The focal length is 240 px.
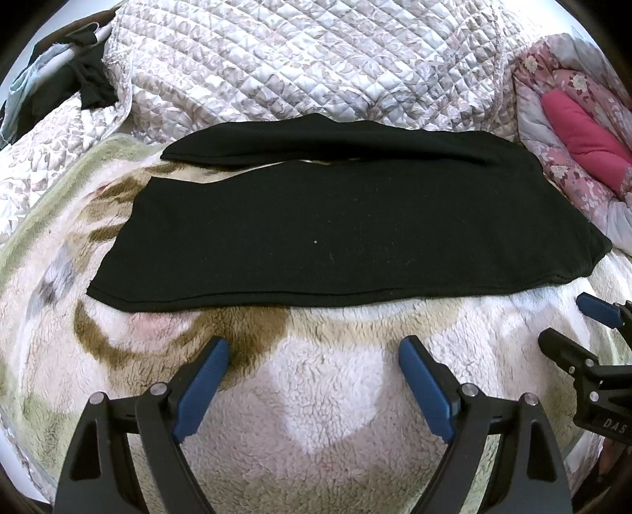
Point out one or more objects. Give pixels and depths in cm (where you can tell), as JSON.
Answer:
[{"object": "quilted floral coverlet", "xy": [296, 59]}, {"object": "black pants", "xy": [336, 237], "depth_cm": 15.9}, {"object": "shaggy fleece blanket", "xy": [328, 403], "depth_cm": 9.6}]

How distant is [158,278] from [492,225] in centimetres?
26.2

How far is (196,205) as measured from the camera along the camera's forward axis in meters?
0.195

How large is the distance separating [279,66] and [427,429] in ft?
1.604

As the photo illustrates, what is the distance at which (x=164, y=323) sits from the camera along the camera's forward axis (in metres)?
0.129

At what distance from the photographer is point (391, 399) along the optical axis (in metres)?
0.095

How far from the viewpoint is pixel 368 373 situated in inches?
4.14

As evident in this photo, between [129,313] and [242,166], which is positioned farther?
[242,166]

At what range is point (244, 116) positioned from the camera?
0.357 m

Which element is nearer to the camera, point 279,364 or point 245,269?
point 279,364

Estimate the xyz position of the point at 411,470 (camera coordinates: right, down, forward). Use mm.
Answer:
(43, 85, 72)

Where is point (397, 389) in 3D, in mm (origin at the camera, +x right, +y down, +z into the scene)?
(39, 54, 98)

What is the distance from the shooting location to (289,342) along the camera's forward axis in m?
0.116

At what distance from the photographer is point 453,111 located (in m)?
0.351

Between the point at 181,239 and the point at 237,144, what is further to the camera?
the point at 237,144

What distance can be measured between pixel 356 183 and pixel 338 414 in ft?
0.613

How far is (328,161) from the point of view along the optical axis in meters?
0.262

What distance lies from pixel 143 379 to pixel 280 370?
0.261 ft
